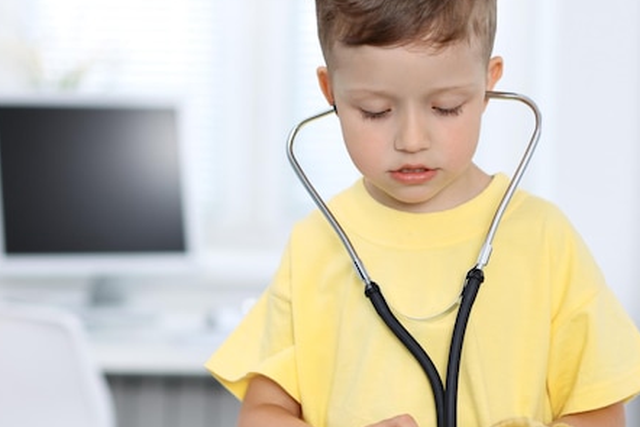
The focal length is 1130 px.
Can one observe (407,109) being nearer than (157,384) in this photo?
Yes

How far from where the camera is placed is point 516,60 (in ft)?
9.06

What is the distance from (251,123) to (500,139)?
2.48 feet

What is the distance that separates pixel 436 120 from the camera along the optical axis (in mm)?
834

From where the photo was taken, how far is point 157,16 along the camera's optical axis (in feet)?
10.5

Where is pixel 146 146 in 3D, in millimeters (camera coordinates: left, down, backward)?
(422, -162, -2781)

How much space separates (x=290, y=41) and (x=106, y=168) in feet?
2.38

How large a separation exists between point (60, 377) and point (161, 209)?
79cm

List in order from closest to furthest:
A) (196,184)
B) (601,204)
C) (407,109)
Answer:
(407,109) → (601,204) → (196,184)

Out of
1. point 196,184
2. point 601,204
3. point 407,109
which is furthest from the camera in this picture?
point 196,184

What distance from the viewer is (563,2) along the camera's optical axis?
2.63m

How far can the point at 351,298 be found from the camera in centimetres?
95

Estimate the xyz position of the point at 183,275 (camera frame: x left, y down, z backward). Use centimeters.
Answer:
(34, 15, -279)

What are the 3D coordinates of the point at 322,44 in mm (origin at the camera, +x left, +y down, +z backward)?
(-2, -129, -865)

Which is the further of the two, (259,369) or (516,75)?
(516,75)

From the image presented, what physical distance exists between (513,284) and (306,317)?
18cm

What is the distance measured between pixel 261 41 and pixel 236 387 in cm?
230

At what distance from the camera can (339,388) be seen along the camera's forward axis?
0.93m

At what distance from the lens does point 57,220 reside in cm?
275

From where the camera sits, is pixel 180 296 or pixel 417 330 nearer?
pixel 417 330

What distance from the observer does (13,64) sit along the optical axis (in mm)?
3249

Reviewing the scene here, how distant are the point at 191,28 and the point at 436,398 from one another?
2524 millimetres

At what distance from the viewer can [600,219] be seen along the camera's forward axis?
8.68 ft
